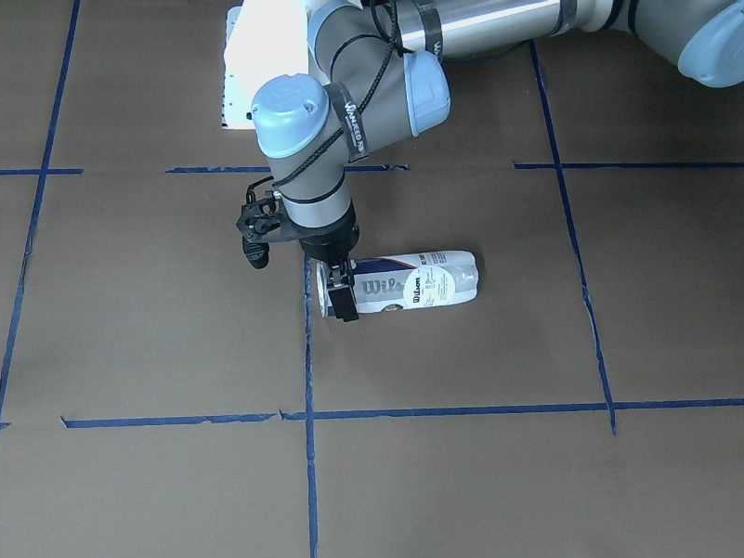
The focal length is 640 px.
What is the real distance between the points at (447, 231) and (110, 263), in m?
0.491
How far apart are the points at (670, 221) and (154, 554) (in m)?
0.873
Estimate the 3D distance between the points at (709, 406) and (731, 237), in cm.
28.7
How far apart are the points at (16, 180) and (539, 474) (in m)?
0.860
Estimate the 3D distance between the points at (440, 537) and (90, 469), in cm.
43.9
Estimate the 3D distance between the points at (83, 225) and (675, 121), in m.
0.960
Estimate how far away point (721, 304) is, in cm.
92.7
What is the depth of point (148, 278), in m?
0.907
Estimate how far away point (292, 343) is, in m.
0.878
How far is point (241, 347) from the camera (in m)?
0.869
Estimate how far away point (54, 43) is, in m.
1.072
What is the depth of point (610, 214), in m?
0.984
